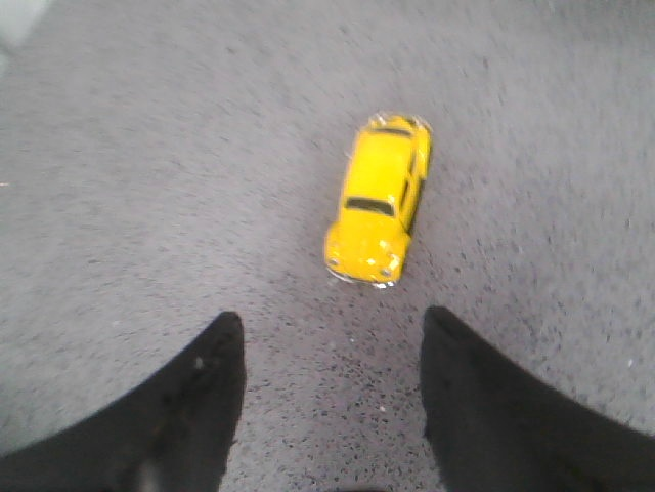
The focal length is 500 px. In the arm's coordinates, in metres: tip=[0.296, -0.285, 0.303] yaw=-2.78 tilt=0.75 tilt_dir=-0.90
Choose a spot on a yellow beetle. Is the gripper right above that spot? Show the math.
Yellow beetle: pixel (369, 236)
Going straight down, the gripper lands at: (406, 395)
Offset right in the picture: about -0.014 m
Offset up in the picture: about 0.084 m
Picture right, in the arm's axes = (cos(yaw), sin(yaw)) = (cos(-2.78), sin(-2.78)) = (-0.935, -0.354)
Picture up, in the arm's axes = (-sin(yaw), cos(yaw)) = (0.354, -0.935)
Move = offset right * picture right + offset up * picture up = -0.014 * (-0.935, -0.354) + 0.084 * (0.354, -0.935) = (0.043, -0.074) m
New position = tip + move = (0.296, -0.285) + (0.043, -0.074) = (0.339, -0.359) m
Length of the move = sqrt(0.043^2 + (-0.074)^2) = 0.086 m
Lined up (within 0.02 m)? 0.086 >= 0.02, so no
